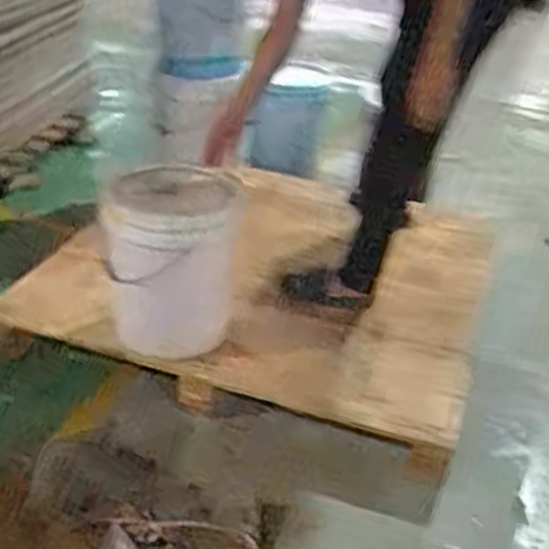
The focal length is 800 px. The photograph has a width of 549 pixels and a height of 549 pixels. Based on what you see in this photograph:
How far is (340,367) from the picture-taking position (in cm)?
189.2

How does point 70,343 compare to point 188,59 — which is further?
point 188,59

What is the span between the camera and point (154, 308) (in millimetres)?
1819

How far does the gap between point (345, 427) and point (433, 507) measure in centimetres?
25.0

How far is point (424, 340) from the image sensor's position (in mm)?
2098

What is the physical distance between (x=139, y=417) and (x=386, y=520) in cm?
60.7

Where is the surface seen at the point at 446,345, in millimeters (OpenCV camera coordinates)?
(446, 184, 2082)

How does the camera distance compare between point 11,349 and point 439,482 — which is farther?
point 11,349

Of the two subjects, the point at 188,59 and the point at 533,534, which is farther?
the point at 188,59

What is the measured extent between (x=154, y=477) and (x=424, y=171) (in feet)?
4.157

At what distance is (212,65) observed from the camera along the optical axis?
2.550 m

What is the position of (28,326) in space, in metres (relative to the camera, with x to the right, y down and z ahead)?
(-0.605, 0.129, 1.941)

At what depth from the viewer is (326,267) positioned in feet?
7.523

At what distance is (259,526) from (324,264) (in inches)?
37.77

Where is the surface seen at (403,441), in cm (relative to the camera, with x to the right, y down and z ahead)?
(27.9, 36.3, 173.0)

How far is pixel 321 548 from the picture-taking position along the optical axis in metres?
1.530

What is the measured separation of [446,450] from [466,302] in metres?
0.609

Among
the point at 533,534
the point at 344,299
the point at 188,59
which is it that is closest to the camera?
the point at 533,534

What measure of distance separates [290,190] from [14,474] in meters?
1.197

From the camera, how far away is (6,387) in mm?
1855

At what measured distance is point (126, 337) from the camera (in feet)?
6.172

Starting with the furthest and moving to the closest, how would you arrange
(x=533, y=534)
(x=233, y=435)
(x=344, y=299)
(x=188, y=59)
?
(x=188, y=59) > (x=344, y=299) > (x=233, y=435) > (x=533, y=534)

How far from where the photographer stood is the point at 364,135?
2733 mm
